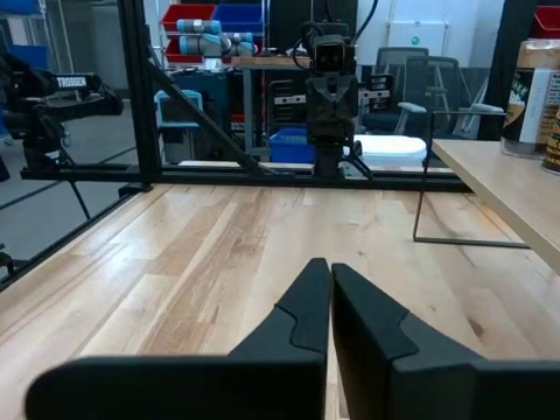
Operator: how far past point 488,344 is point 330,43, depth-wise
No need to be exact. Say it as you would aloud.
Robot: Eight inches
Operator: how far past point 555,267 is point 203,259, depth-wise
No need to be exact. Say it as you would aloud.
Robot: Twelve inches
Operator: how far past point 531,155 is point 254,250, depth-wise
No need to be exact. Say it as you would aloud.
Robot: Five inches
